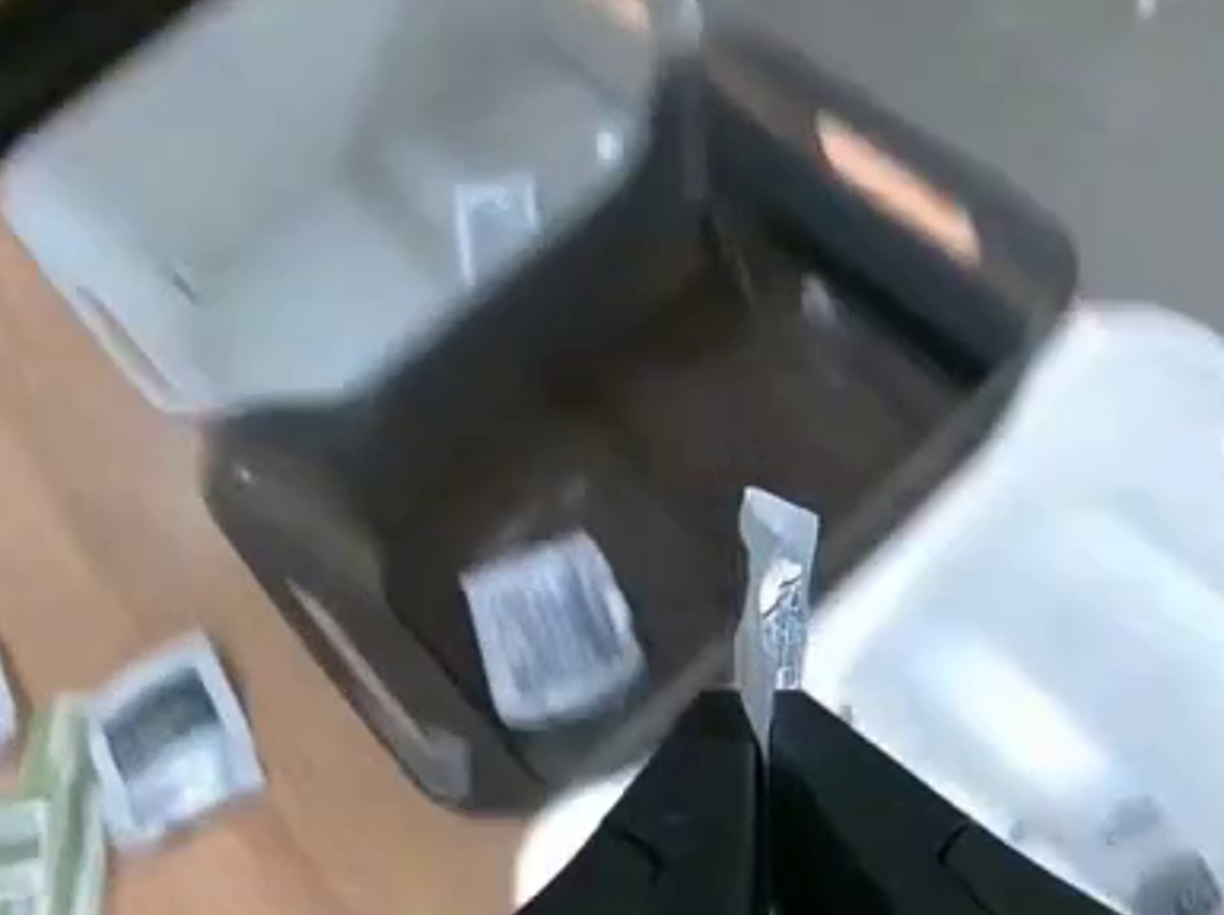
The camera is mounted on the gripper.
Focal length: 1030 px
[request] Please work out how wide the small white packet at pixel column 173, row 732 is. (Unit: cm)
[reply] 5 centimetres
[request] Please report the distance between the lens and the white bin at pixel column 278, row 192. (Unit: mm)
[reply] 382 millimetres
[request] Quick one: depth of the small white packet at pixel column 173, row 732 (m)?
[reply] 0.32 metres
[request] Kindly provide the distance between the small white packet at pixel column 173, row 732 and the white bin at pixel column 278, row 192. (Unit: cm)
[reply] 20 centimetres
